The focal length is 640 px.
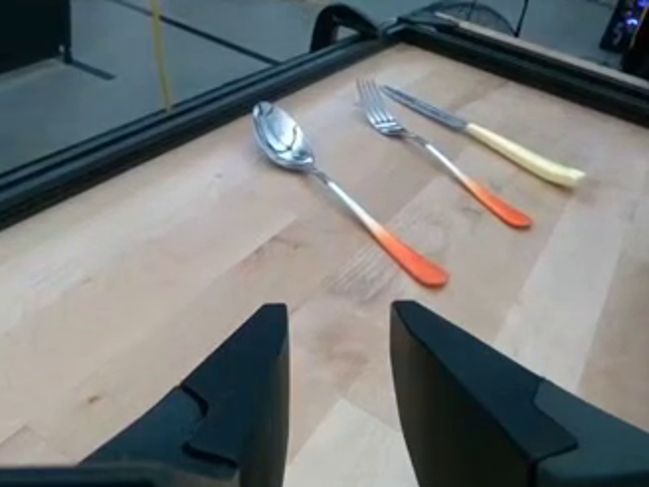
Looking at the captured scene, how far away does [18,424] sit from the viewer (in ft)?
0.86

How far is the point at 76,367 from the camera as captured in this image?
292 mm

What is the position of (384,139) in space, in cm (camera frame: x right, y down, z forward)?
(5.0, -8.9, 54.8)

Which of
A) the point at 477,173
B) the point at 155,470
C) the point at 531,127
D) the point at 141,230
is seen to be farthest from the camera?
the point at 531,127

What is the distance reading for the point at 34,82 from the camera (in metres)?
2.31

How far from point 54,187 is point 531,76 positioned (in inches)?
21.47

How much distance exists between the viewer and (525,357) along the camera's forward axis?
14.27 inches

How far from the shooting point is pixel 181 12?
308.3cm

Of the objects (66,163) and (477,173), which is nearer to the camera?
(66,163)

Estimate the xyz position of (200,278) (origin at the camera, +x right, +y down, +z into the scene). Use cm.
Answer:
(-7.0, 1.9, 36.0)

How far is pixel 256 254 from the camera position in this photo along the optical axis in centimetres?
38.7

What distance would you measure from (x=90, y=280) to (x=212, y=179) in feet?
0.44

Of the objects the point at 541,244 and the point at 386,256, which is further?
the point at 541,244

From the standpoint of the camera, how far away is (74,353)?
0.30 m

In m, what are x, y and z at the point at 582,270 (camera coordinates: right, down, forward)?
(0.172, 0.017, 0.444)

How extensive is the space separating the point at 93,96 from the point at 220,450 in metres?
2.46

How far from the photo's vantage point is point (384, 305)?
374mm

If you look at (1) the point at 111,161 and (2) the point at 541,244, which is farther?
(2) the point at 541,244

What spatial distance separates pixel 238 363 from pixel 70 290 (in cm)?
27.8

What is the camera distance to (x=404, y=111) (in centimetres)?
60.4

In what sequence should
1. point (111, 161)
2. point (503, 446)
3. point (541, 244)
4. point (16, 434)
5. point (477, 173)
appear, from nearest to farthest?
point (503, 446), point (16, 434), point (111, 161), point (541, 244), point (477, 173)

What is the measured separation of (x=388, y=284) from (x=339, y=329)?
0.05 metres
